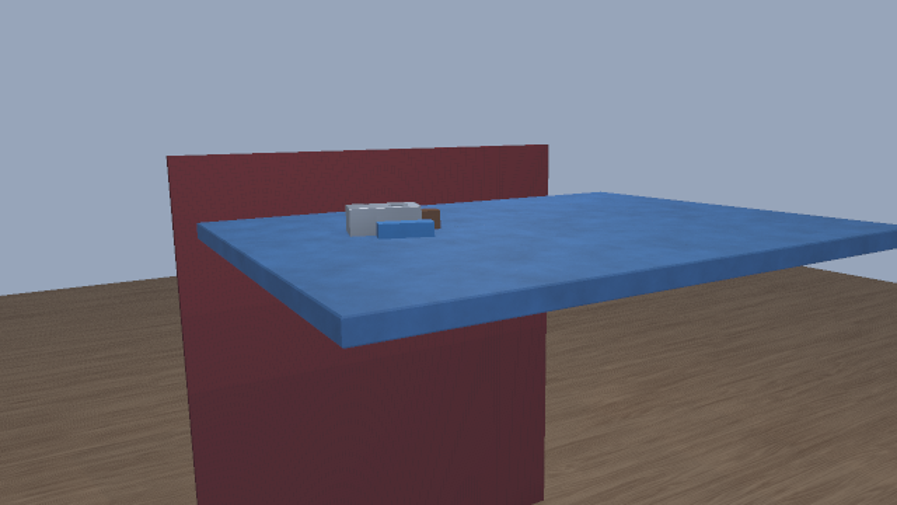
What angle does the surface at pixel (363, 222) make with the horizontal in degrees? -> 90°.
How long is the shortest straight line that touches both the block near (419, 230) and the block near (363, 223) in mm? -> 8 mm.
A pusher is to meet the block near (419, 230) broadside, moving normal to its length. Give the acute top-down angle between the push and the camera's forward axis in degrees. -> 12°.
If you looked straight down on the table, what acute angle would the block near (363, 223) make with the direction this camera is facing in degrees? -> 76°.
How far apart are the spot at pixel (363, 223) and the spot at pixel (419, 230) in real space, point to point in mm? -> 88 mm.
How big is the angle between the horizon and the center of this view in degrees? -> 11°.
